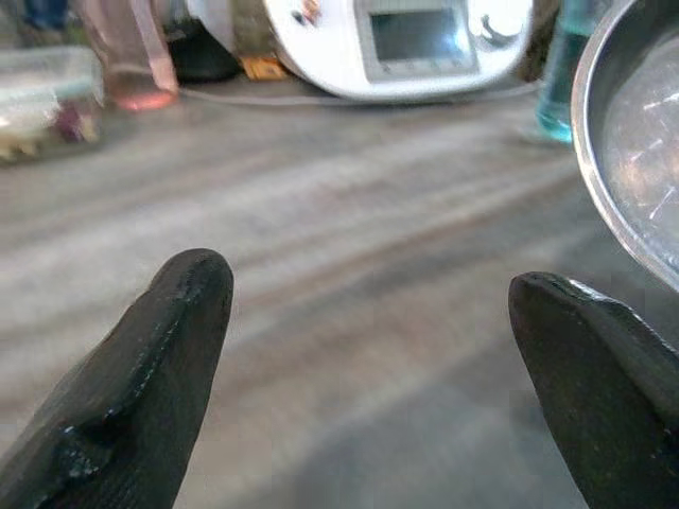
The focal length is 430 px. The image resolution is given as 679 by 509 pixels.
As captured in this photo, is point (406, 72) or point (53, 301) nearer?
point (53, 301)

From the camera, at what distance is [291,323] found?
0.191 meters

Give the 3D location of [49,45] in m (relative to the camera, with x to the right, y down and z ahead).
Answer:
(-0.330, -0.233, 0.481)

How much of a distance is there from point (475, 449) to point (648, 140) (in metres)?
0.133

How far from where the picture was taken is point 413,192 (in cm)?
28.0

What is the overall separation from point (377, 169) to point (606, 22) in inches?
6.55

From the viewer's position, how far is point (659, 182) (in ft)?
0.533

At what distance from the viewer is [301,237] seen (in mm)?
243

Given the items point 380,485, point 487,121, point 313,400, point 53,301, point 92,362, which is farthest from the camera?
point 487,121

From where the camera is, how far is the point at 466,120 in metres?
0.378

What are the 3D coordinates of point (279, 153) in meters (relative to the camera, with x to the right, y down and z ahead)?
(-0.050, -0.077, 0.333)

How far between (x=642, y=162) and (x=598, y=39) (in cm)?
4.9

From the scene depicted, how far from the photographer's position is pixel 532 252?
0.228 metres

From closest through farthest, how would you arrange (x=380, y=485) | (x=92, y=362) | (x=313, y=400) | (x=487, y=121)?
(x=92, y=362)
(x=380, y=485)
(x=313, y=400)
(x=487, y=121)

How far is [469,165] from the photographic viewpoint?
310mm

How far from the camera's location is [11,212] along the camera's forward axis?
0.272 meters

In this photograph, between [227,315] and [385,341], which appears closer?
[227,315]

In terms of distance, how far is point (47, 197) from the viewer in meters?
0.286

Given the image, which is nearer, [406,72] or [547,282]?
[547,282]

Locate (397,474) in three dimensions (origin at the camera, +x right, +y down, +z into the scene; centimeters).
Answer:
(1.7, 7.1, 13.9)

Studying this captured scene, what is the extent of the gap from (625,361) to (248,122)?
370 millimetres

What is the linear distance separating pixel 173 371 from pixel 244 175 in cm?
25.2

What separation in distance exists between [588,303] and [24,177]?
36.5cm
